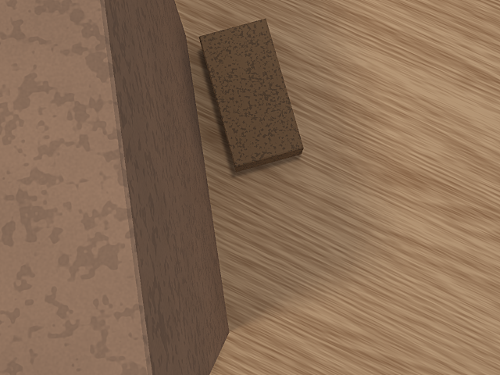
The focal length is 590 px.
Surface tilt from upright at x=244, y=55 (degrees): 90
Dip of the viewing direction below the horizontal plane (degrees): 82
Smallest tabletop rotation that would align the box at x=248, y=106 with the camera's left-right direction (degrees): 75
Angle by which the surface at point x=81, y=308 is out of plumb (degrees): 90
